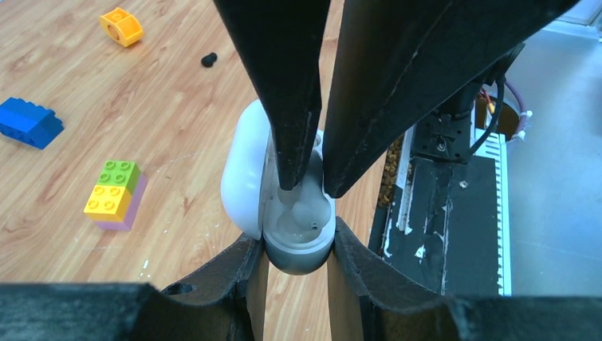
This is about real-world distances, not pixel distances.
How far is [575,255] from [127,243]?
0.470m

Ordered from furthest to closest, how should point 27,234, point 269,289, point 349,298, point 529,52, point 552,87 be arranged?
point 529,52
point 552,87
point 27,234
point 269,289
point 349,298

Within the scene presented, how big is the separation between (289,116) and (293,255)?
5.2 centimetres

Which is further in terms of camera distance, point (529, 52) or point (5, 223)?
point (529, 52)

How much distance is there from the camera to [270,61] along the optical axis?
2.13 inches

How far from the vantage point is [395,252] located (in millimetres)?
356

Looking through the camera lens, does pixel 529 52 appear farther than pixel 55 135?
Yes

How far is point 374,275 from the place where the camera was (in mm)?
84

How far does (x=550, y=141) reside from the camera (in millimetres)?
450

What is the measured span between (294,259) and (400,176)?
1.090 ft

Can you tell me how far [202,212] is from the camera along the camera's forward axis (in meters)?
0.378

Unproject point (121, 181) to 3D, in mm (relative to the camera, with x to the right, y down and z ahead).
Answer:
(-184, 12, 352)

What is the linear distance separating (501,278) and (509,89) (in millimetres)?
292

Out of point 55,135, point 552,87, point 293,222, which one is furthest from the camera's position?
point 552,87

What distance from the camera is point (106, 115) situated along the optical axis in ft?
1.506

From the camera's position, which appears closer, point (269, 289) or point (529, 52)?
point (269, 289)

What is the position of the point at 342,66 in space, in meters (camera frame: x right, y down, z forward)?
(0.009, -0.022, 0.073)

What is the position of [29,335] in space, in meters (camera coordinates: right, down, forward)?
(-0.025, 0.015, 0.031)

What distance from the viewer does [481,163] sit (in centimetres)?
42.2

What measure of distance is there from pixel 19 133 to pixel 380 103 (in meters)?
0.495

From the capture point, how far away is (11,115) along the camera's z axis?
412mm

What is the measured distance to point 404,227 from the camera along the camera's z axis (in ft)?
1.229

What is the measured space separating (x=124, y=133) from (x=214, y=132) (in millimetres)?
114
